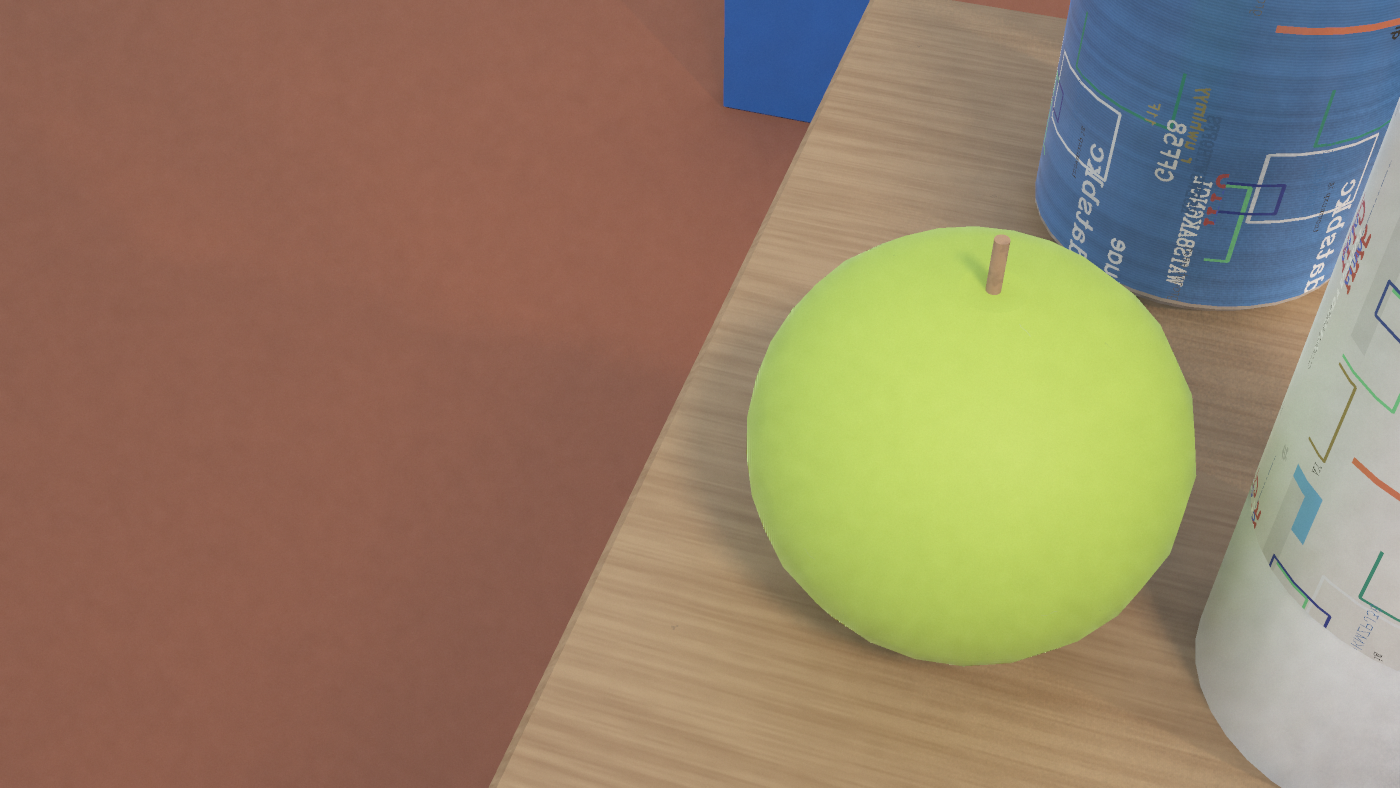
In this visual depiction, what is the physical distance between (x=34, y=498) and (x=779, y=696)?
1.231m

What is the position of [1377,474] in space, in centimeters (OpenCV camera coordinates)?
(9.4, 1.1, 20.8)

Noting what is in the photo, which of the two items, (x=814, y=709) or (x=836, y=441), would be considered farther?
(x=814, y=709)

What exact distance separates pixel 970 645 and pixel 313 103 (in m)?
1.663

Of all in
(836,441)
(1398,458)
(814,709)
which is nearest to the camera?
(1398,458)

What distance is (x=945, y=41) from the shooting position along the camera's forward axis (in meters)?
0.422

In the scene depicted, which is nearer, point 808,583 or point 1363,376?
point 1363,376

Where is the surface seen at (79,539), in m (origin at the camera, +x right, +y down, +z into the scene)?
(-0.538, 0.126, 1.305)

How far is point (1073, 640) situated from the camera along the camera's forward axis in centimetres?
24.9

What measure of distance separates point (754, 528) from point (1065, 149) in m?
0.116

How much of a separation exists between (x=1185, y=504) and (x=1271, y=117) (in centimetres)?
9.7

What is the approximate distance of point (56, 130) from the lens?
174.1cm

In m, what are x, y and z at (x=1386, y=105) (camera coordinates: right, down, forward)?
(0.139, -0.059, 0.306)

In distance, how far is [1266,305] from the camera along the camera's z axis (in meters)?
0.336

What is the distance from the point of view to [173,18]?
6.290 feet

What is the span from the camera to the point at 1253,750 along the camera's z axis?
0.840 feet

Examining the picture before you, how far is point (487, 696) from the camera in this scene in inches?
46.85

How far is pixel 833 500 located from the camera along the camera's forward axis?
9.28 inches

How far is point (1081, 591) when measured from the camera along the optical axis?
23.5 centimetres

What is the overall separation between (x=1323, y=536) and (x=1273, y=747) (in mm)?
48

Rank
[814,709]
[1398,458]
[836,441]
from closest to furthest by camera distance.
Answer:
[1398,458], [836,441], [814,709]
